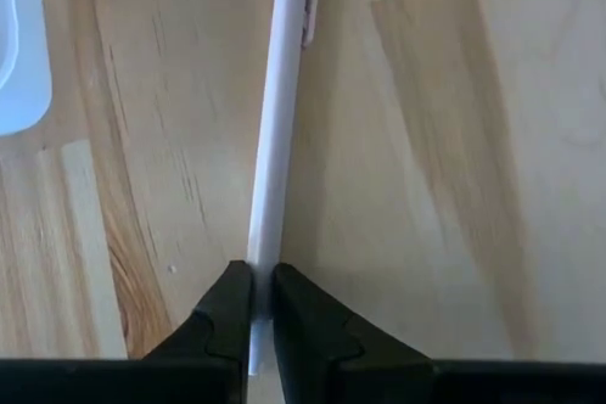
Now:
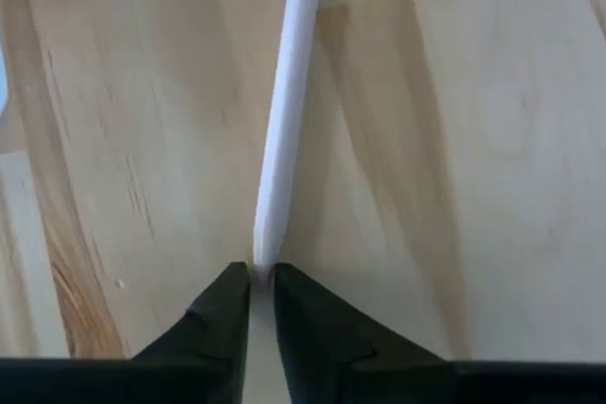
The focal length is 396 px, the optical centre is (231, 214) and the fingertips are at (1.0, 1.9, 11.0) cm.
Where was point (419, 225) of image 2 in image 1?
[480, 222]
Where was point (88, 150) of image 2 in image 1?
[145, 140]
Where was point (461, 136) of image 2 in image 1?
[530, 130]
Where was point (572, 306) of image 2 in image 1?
out of view
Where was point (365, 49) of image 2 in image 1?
[425, 43]
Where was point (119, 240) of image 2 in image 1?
[173, 227]
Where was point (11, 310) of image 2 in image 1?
[71, 291]
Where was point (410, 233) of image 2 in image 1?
[471, 230]
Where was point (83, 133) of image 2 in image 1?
[141, 124]
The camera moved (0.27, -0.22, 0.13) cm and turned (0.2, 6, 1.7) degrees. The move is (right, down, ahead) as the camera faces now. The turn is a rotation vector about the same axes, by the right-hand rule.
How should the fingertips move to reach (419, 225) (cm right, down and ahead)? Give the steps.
Match in image 1: (480, 222)
Lens distortion: small
Without the rotation = (480, 222) rotated by (-0.2, -6, -1.7) degrees = (426, 217)
Parallax in y = 217 - 225 = -8 px, too small to triangulate
Depth ≈ 10.4 cm
Right of the camera = (x - centre x) · depth / focal length = (419 - 231) · 10.4 / 396 = 4.9 cm
Down from the camera = (y - centre y) · depth / focal length = (225 - 214) · 10.4 / 396 = 0.3 cm
Offset = (right, down, depth) - fingertips = (4.9, 0.3, 10.4) - (1.0, 1.9, 11.0) = (3.9, -1.6, -0.6) cm
If I closed now, would that point be between the fingertips? maybe
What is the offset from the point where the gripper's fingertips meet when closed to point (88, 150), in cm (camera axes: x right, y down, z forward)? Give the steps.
Match in image 1: (145, 140)
Lens distortion: small, but there's too little parallax to triangulate reliably
Depth ≈ 10.8 cm
Right of the camera = (x - centre x) · depth / focal length = (88 - 231) · 10.8 / 396 = -3.9 cm
Down from the camera = (y - centre y) · depth / focal length = (150 - 214) · 10.8 / 396 = -1.7 cm
Offset = (right, down, depth) - fingertips = (-3.9, -1.7, 10.8) - (1.0, 1.9, 11.0) = (-4.9, -3.6, -0.2) cm
If I closed now, would that point be between the fingertips? no
